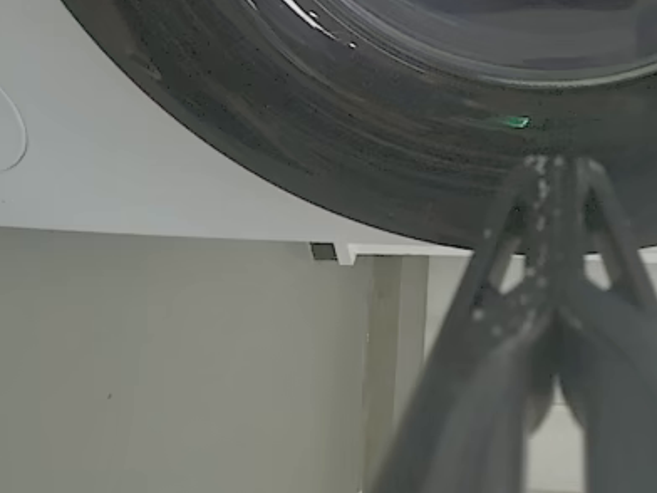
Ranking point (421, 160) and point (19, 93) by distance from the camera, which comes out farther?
Point (19, 93)
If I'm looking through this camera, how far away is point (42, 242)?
83.5 centimeters
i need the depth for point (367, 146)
46.9 centimeters
